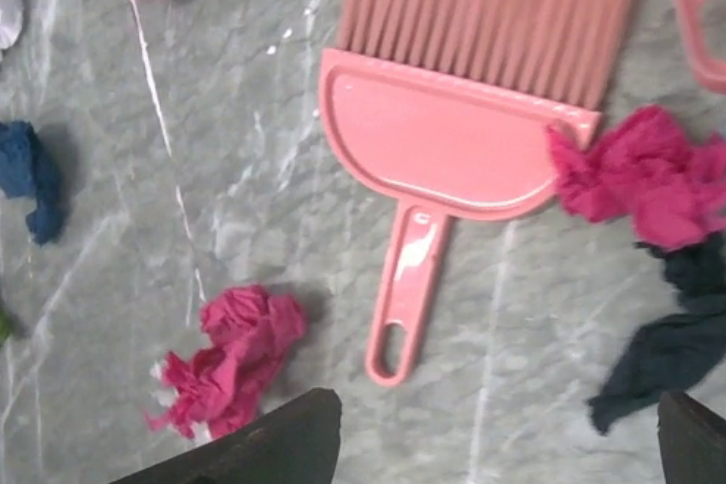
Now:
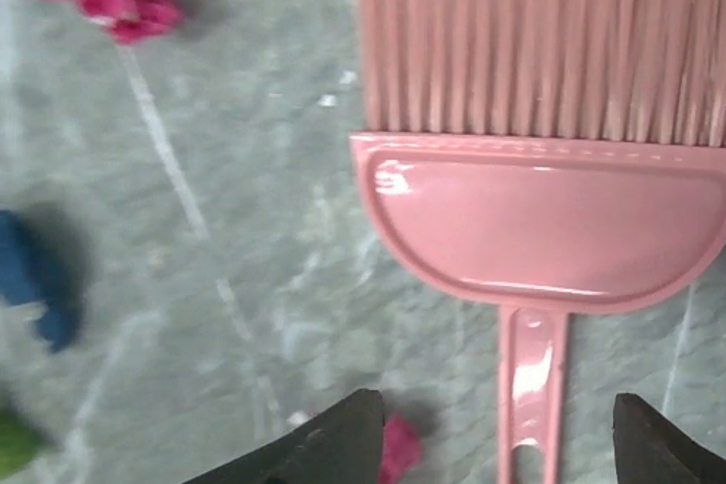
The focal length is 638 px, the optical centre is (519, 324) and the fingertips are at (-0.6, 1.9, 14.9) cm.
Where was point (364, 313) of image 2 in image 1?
[279, 215]
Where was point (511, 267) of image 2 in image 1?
[413, 171]
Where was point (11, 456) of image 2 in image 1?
out of view
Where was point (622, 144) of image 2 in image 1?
[510, 91]
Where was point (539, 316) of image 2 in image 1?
[425, 214]
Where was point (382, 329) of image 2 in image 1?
[291, 229]
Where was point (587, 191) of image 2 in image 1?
[478, 122]
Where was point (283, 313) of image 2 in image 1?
[219, 215]
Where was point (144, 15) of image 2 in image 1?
out of view
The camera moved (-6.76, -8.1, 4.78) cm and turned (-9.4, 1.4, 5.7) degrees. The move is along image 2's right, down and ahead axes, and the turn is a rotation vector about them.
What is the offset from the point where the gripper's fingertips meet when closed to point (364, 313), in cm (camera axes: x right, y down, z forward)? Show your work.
Same point in image 1: (279, 215)
Lens distortion: small
Without the rotation = (279, 215) rotated by (9.4, -1.4, -5.7) degrees = (235, 129)
Disparity in y = 129 - 313 = -184 px
Pixels from centre = 129 - 324 = -195 px
Depth = (focal length × move down - pixels from centre × move ahead) / disparity = (638 × (-8.1) - (-195) × 4.78) / (-184) = (-5167.8 - (-932.1)) / (-184) = -4235.7 / (-184) = 23.0 cm
Right of the camera = (x - centre x) × depth / focal length = (364 - 519) × 23.0 / 638 = -5.6 cm
Down from the camera = (y - centre y) × depth / focal length = (313 - 324) × 23.0 / 638 = -0.4 cm
Offset = (right, down, depth) - fingertips = (-5.6, -0.4, 23.0) - (-0.6, 1.9, 14.9) = (-5.0, -2.3, 8.1) cm
Between the fingers? no
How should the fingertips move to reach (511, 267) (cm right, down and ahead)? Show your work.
Same point in image 1: (413, 171)
Lens distortion: small
Without the rotation = (413, 171) rotated by (9.4, -1.4, -5.7) degrees = (370, 67)
Disparity in y = 67 - 267 = -200 px
Pixels from centre = 67 - 324 = -257 px
Depth = (focal length × move down - pixels from centre × move ahead) / disparity = (638 × (-8.1) - (-257) × 4.78) / (-200) = (-5167.8 - (-1228.46)) / (-200) = -3939.34 / (-200) = 19.7 cm
Right of the camera = (x - centre x) × depth / focal length = (511 - 519) × 19.7 / 638 = -0.2 cm
Down from the camera = (y - centre y) × depth / focal length = (267 - 324) × 19.7 / 638 = -1.8 cm
Offset = (right, down, depth) - fingertips = (-0.2, -1.8, 19.7) - (-0.6, 1.9, 14.9) = (0.4, -3.7, 4.8) cm
Between the fingers? no
